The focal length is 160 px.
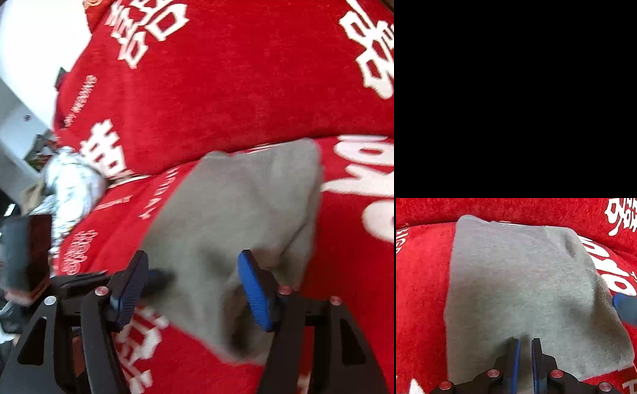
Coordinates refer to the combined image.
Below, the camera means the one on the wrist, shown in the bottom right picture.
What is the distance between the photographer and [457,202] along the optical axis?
253mm

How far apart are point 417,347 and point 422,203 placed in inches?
10.65

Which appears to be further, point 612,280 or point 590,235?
point 590,235

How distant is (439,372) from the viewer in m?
0.128

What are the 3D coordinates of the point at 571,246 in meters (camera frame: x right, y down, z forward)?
(0.086, -0.080, 0.225)

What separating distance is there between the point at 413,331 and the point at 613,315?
228mm

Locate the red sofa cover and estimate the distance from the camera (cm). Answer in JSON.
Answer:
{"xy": [399, 307], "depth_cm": 16.1}

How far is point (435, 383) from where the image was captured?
4.74 inches

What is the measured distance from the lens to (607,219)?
1.032 feet

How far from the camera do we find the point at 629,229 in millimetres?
344

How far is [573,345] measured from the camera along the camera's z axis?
0.135 meters

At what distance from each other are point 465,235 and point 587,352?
0.203 meters

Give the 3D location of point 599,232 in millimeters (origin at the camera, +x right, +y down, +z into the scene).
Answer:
(221, -175, 355)

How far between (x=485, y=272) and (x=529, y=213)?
0.739 ft

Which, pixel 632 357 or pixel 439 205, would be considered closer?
pixel 632 357

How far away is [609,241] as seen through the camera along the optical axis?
1.253 ft

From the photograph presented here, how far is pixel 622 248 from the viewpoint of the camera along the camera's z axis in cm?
40.0

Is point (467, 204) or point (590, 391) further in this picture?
point (467, 204)
